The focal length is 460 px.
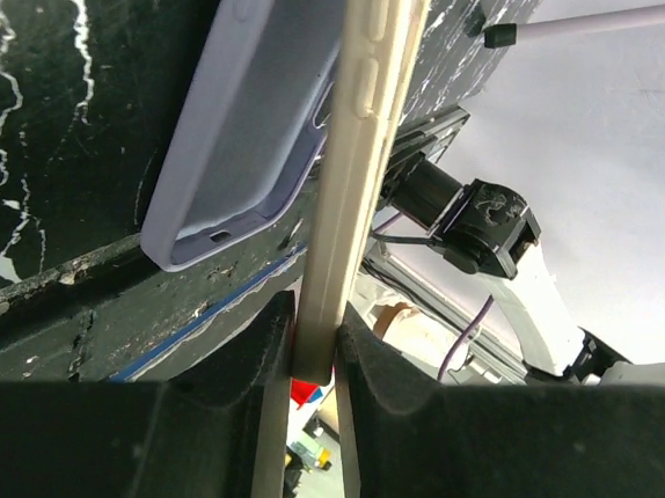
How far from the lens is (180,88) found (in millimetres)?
108

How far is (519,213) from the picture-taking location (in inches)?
17.58

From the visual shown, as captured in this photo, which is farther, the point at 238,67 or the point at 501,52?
the point at 501,52

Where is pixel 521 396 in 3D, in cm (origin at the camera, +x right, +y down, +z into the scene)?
(1.4, 1.1, 3.4)

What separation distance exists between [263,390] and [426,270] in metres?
0.777

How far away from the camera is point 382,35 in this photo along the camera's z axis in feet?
0.271

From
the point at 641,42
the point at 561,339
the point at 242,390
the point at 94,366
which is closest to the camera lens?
the point at 242,390

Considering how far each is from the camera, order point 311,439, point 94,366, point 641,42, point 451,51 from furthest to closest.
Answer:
1. point 311,439
2. point 641,42
3. point 451,51
4. point 94,366

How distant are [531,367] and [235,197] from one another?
1.770ft

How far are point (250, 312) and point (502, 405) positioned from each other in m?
0.301

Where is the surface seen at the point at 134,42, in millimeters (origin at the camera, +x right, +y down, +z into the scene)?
(-39, -41, 88)

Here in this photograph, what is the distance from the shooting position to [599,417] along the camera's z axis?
0.034 m

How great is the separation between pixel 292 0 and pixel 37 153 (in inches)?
2.93

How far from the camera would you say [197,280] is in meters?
0.214

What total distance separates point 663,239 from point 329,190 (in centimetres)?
72.7

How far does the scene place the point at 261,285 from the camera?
29.7 cm

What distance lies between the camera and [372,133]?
0.092m

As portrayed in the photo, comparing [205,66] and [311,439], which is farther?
[311,439]

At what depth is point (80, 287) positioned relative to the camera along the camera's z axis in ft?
0.473

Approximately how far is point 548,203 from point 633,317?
22.3 cm

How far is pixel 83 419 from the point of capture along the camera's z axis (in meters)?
0.032

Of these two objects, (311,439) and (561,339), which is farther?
(311,439)

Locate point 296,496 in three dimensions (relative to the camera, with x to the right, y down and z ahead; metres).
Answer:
(-0.188, 1.268, 2.299)
